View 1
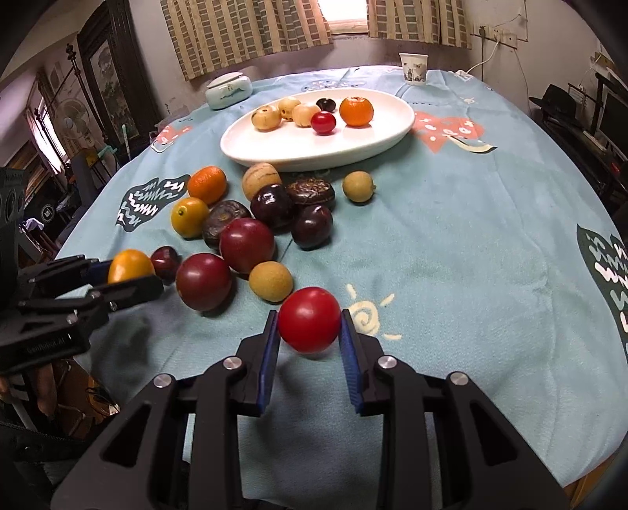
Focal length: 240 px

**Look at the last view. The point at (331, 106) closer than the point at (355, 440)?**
no

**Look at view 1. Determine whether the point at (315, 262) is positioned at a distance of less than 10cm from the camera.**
no

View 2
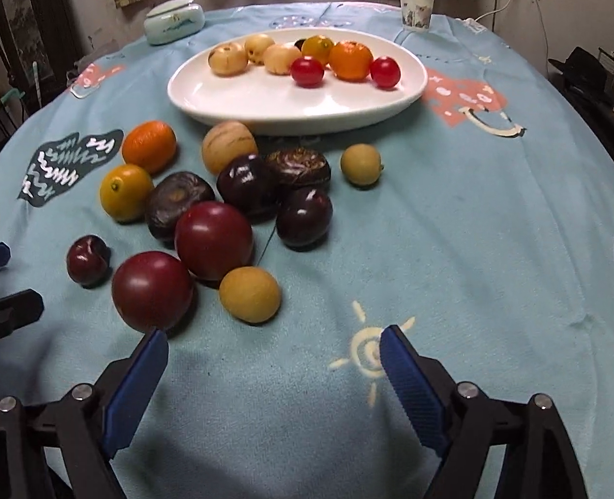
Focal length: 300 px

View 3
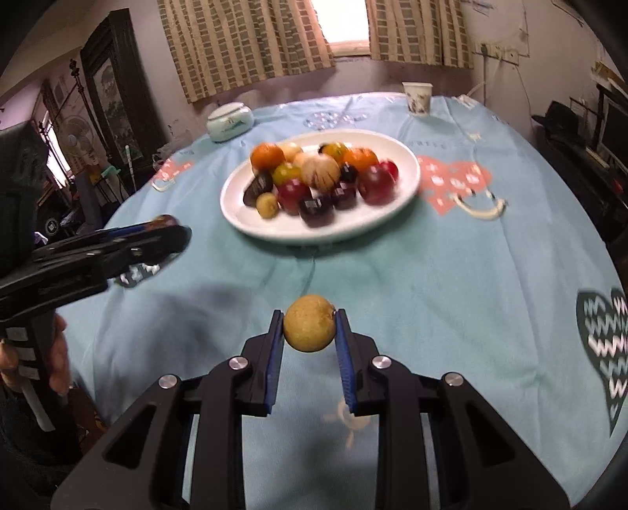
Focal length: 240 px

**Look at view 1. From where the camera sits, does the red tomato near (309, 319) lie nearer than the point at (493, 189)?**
yes

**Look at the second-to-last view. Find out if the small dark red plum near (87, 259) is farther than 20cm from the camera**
no

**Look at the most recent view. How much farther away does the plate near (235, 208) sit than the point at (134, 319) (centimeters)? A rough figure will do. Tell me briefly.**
By about 7cm.

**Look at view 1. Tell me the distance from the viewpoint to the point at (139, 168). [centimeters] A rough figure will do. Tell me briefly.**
About 37cm.

